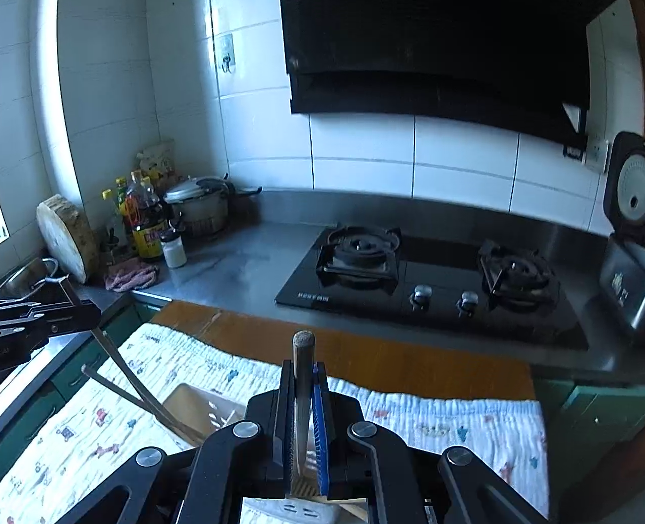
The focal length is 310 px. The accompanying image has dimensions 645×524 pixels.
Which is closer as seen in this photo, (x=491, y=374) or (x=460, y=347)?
(x=491, y=374)

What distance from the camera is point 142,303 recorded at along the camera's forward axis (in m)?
0.750

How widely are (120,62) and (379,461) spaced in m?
1.330

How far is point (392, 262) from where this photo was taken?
0.737 meters

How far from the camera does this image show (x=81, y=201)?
0.792m

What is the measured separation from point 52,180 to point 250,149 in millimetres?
780

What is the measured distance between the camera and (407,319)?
617mm

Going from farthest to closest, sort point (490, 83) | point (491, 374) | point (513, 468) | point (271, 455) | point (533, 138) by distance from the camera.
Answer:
point (533, 138), point (490, 83), point (491, 374), point (513, 468), point (271, 455)

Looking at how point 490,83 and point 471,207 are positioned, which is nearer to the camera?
point 490,83

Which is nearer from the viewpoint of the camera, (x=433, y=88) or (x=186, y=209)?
(x=433, y=88)

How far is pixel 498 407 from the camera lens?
0.383 meters

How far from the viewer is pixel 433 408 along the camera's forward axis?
1.316 feet

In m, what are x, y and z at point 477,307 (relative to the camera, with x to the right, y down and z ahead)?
(0.354, 0.094, 0.641)

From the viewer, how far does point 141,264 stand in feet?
2.703

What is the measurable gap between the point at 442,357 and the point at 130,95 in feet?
4.255

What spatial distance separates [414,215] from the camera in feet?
3.113

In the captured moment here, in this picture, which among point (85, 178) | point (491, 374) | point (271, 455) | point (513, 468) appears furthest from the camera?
point (85, 178)

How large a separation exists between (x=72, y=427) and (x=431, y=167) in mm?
1090

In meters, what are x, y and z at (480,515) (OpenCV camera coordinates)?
(0.034, 0.049, 0.041)

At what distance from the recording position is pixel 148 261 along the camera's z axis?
0.875 meters

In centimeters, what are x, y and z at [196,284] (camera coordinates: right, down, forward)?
(-32.6, 5.4, 75.9)

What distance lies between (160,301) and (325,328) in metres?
0.439

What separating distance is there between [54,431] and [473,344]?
0.797 metres
